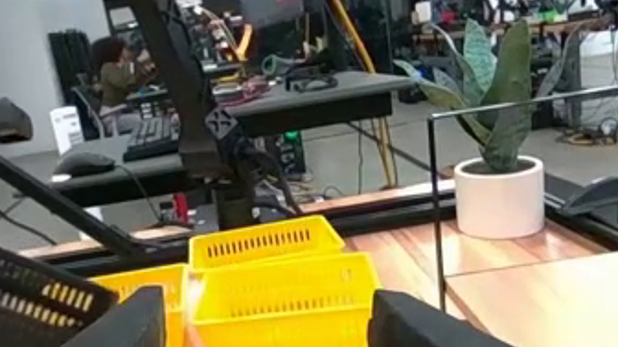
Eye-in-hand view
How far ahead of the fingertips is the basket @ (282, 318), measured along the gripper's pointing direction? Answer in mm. 300 millimeters
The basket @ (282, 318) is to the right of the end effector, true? yes
